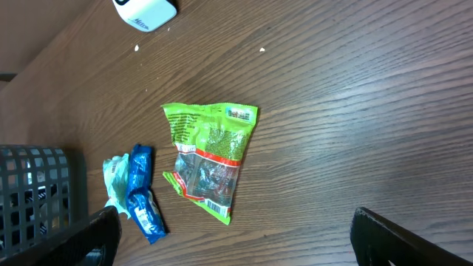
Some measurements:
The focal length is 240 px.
1. How far off is the blue packet from the hand's fingertips?
Approximately 40.3 cm
